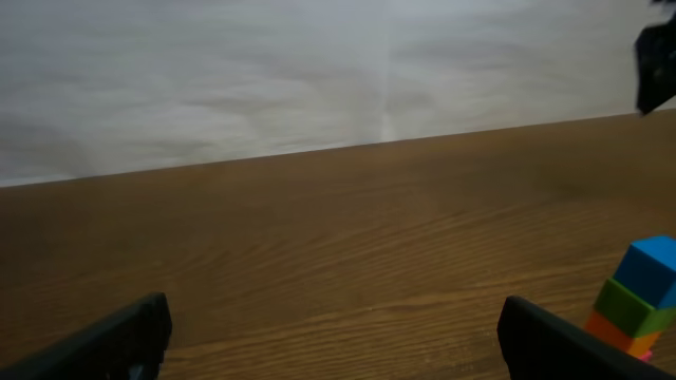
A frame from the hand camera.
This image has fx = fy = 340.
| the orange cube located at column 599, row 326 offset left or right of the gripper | 18 centimetres right |
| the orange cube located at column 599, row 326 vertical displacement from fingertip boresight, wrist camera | 11 centimetres down |
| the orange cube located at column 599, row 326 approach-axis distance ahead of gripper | 11 centimetres |
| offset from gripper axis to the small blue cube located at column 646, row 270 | 18 centimetres right; 6 centimetres down |
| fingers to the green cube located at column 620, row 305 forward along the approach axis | 10 centimetres |
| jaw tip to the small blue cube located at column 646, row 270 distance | 22 centimetres |
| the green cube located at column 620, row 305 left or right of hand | right |
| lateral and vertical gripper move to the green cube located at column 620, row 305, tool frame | 18 centimetres right; 9 centimetres down |
